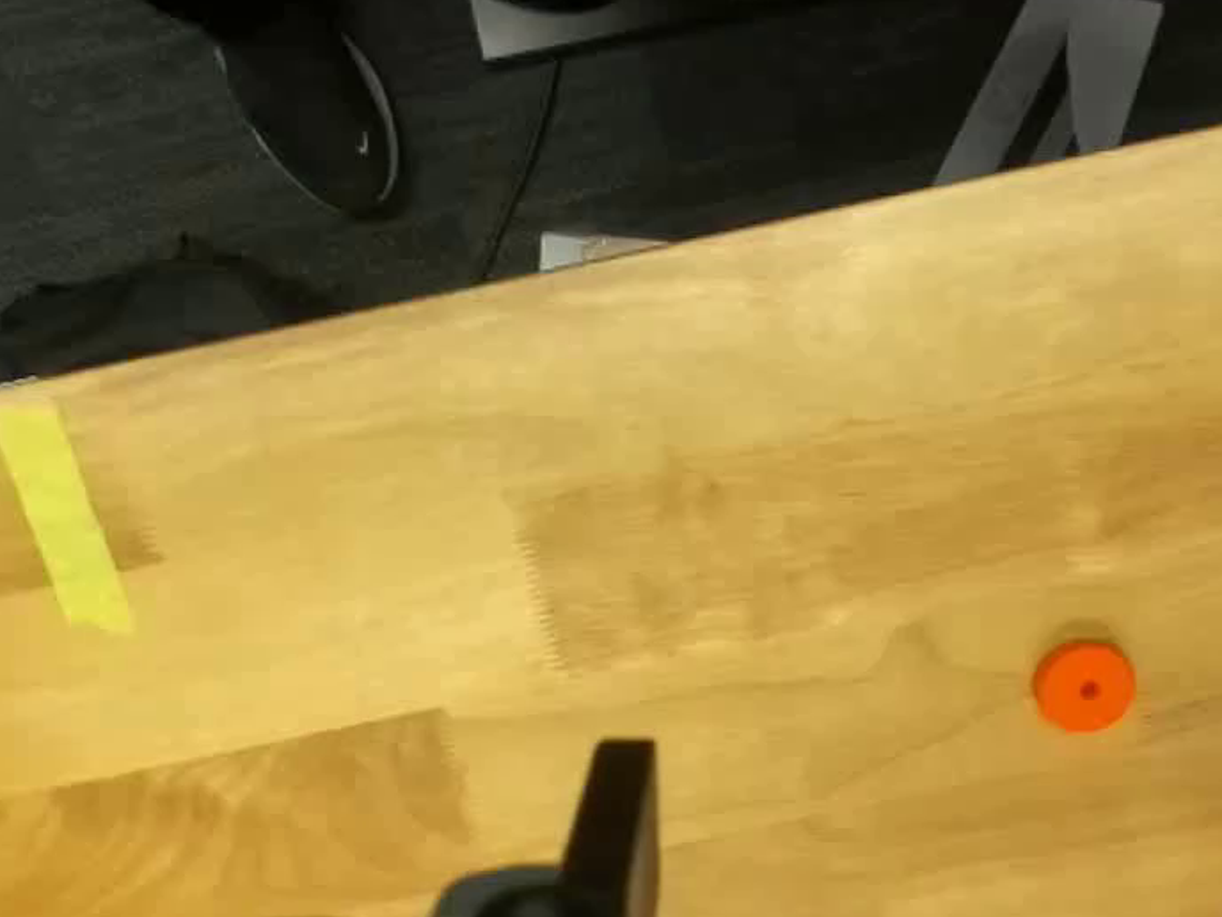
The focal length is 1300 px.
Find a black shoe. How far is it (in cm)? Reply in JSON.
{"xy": [306, 84], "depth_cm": 115.6}
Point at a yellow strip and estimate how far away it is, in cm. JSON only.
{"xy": [31, 430], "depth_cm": 47.2}
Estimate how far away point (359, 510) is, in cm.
48.3
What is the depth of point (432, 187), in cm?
122.7
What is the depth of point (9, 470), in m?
0.477
